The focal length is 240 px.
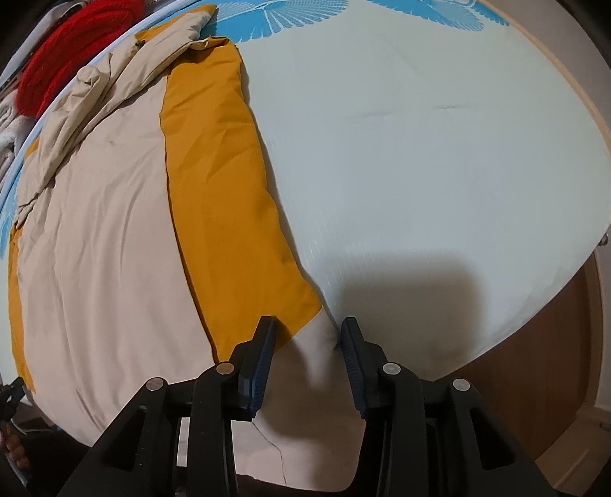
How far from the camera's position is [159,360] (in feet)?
0.453

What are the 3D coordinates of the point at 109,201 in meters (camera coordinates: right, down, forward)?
(-0.178, -0.045, 0.162)

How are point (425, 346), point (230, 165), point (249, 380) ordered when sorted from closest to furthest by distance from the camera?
point (249, 380)
point (425, 346)
point (230, 165)

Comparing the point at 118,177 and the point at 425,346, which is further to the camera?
the point at 118,177

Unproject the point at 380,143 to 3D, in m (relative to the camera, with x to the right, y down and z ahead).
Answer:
(0.053, -0.076, 0.155)

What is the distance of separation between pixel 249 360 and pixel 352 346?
0.140ft

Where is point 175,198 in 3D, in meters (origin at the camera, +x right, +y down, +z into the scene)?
(-0.091, -0.036, 0.150)

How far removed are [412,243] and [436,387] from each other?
9.2cm

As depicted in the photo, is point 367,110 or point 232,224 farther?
point 367,110

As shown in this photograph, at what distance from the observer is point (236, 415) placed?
65 mm

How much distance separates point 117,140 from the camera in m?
0.186

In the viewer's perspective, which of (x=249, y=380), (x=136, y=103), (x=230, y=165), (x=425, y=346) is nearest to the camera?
(x=249, y=380)

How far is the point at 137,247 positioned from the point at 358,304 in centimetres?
16.2

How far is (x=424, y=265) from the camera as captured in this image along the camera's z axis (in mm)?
135

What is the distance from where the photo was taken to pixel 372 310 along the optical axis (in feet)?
0.432

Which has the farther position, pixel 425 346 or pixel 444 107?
pixel 444 107

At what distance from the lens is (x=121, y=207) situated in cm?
15.9

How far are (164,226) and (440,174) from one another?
0.199 m

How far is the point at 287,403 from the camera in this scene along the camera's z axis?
0.113m

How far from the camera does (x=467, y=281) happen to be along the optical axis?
0.419 ft

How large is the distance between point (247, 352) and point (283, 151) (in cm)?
13.4

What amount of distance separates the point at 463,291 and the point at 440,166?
89 mm

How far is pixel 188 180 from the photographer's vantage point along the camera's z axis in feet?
0.486
